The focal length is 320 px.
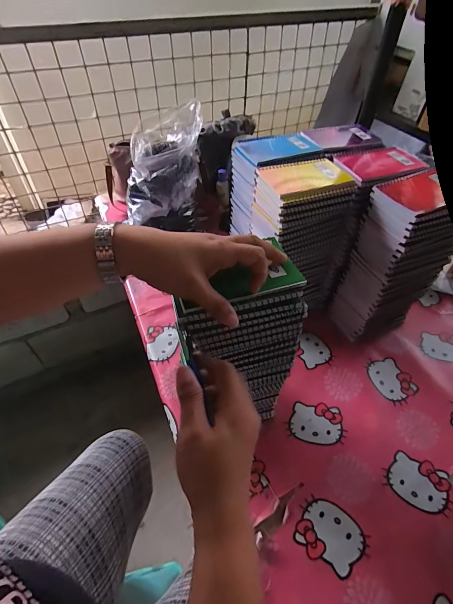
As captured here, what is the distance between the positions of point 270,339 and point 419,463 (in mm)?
334

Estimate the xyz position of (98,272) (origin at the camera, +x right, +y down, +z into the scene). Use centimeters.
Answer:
(-11.4, -2.6, 28.5)

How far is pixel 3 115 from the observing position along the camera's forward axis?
2.481 ft

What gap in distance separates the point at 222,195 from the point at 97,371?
878 millimetres

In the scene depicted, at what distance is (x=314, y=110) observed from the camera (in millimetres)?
1104

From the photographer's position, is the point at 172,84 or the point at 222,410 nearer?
the point at 222,410

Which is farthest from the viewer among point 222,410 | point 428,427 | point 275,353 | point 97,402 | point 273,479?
point 97,402

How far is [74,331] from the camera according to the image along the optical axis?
1.19 meters

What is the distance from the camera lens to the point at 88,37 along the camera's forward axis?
0.73 m

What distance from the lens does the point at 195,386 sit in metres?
0.28

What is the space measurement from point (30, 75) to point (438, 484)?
1.11 m

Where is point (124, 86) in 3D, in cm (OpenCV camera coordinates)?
(-26.4, -55.8, 82.9)

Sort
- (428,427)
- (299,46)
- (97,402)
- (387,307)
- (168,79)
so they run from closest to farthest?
(428,427) < (387,307) < (168,79) < (299,46) < (97,402)

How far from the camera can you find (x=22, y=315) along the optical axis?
300 millimetres

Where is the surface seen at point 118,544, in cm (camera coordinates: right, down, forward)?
(-16.6, 37.4, 49.4)

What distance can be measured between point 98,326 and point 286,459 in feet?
3.10

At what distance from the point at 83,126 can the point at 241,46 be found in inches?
19.22

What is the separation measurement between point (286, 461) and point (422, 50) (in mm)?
1159

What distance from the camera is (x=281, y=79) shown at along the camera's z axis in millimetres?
1000

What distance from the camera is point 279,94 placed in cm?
103.1

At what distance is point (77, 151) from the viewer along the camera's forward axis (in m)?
0.88

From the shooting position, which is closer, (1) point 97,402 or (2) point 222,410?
(2) point 222,410

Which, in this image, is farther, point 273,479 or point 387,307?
point 387,307
